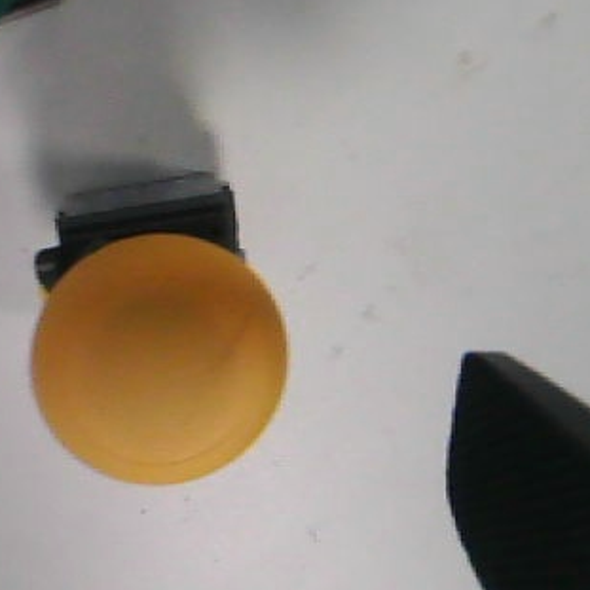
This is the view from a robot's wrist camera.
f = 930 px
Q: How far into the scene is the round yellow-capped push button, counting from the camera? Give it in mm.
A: roughly 143 millimeters
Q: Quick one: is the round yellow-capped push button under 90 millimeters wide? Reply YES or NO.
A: YES
